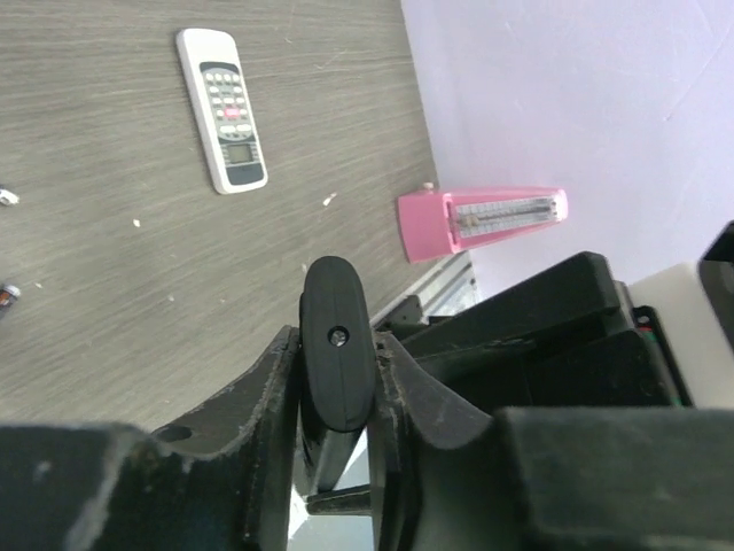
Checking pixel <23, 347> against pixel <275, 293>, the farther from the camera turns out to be pixel <275, 293>.
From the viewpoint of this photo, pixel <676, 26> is 60.1 cm away.
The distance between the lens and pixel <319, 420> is 10.8 cm.
